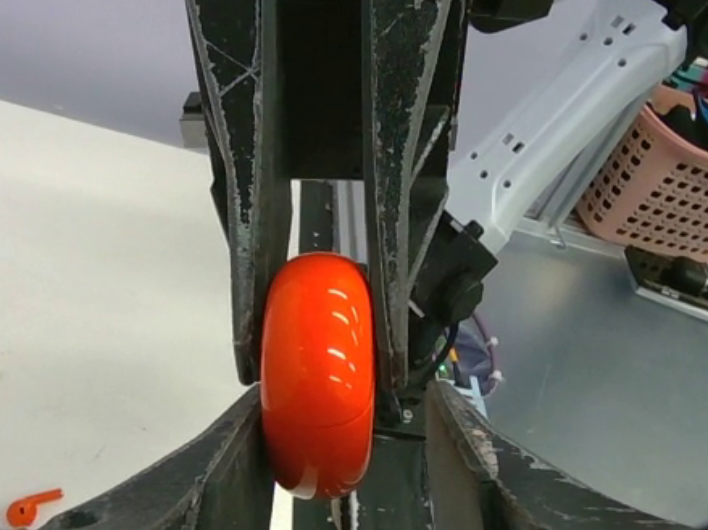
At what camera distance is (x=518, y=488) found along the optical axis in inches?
3.24

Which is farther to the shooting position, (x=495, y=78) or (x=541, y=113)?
(x=495, y=78)

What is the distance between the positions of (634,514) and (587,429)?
544 millimetres

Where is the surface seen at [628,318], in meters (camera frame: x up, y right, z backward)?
(-0.064, 0.326, -0.741)

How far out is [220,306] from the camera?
53.3 centimetres

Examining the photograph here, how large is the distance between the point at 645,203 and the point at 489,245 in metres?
0.455

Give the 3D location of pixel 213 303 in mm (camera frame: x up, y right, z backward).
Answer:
(-33, -119, -532)

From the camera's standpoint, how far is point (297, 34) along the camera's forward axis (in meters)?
0.158

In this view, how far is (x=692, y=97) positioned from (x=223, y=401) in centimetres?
72.1

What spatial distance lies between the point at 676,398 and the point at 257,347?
647 millimetres

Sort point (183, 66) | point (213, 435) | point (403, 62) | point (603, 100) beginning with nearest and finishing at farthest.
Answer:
1. point (213, 435)
2. point (403, 62)
3. point (603, 100)
4. point (183, 66)

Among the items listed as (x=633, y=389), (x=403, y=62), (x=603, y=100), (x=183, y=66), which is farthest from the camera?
(x=183, y=66)

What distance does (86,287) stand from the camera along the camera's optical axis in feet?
1.631

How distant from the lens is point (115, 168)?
62.3 centimetres

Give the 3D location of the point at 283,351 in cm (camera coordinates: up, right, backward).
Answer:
(-1.6, -1.3, -11.5)

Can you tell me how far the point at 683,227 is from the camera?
33.09 inches

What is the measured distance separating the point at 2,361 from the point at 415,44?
0.402 m

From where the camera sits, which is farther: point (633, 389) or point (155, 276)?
point (633, 389)

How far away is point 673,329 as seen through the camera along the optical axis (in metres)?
0.757

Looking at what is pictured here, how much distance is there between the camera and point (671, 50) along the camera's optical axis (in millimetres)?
427

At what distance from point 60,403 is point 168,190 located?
0.269 meters

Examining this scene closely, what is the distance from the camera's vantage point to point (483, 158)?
45.9 centimetres

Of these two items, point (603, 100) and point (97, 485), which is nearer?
point (97, 485)
